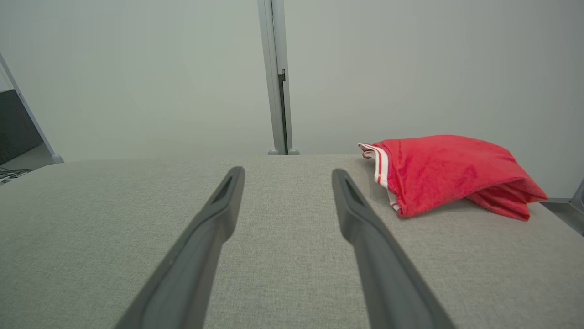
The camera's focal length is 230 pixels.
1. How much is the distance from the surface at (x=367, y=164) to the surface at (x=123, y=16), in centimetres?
around 80.7 cm
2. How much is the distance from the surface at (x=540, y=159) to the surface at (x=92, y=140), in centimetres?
around 161.1 cm
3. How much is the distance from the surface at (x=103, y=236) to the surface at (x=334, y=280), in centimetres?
around 29.4 cm
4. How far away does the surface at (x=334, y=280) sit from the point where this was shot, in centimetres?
around 21.5 cm
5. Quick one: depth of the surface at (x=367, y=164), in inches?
around 16.4 in
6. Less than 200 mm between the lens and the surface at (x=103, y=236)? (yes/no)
no
